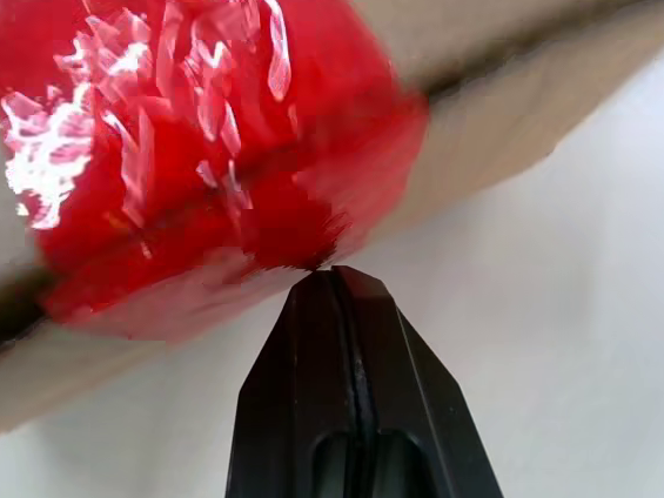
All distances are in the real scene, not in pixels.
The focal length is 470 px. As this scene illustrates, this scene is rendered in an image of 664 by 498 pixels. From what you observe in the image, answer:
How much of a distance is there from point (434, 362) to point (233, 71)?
49mm

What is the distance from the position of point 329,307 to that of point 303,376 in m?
0.015

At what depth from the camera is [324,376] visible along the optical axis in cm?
6.4

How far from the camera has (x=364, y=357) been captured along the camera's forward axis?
66mm

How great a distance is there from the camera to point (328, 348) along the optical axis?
0.224 ft

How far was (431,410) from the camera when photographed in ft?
0.205

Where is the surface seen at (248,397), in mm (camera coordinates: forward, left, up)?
(64, 12, -21)

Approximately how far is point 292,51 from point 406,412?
48mm

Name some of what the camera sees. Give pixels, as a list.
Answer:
- red tape [174,140]

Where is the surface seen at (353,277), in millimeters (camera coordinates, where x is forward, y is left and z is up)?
(82, -4, -5)

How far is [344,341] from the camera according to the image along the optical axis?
70mm

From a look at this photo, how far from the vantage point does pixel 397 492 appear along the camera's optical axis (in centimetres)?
6.0

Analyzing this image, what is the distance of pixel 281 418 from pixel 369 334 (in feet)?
0.059

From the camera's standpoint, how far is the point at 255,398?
0.063 m

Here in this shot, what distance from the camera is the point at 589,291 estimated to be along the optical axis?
5.33 inches
